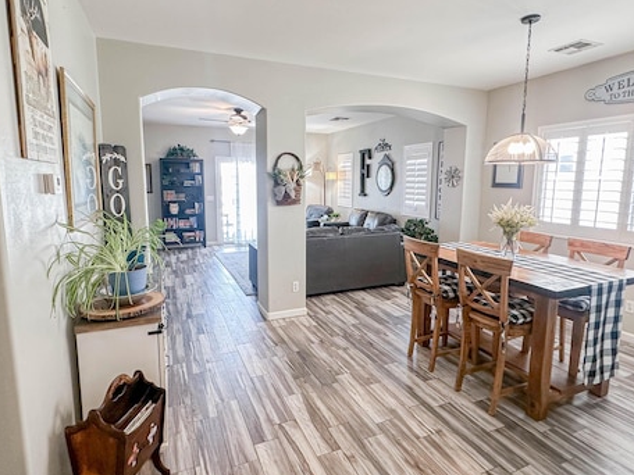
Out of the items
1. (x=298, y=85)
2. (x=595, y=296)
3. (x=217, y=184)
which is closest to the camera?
(x=595, y=296)

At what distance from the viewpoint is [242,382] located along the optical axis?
109 inches

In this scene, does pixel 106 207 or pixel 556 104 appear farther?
pixel 556 104

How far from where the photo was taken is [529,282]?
231cm

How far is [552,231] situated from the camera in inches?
164

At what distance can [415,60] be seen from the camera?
3.64 m

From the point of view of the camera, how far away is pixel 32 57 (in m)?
1.43

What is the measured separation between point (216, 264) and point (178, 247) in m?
1.84

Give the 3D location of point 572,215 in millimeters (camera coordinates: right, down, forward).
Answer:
(2801, -243, 3941)

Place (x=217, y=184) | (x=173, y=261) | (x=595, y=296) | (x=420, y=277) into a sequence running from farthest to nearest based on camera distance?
(x=217, y=184) > (x=173, y=261) > (x=420, y=277) > (x=595, y=296)

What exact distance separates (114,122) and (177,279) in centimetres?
294

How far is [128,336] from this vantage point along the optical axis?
1.90 m

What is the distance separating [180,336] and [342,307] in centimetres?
185

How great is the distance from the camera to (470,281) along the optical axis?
258cm

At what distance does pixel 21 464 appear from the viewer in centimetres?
125

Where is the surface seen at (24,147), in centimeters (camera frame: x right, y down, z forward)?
(-109, -34, 132)

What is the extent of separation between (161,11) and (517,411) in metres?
3.77

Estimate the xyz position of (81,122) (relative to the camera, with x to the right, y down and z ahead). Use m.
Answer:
(-1.54, -0.75, 2.31)

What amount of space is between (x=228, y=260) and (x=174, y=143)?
298cm

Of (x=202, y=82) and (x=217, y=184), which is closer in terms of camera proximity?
(x=202, y=82)

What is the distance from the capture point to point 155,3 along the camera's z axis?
8.05ft

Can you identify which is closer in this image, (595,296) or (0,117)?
(0,117)

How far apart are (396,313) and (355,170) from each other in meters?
4.37
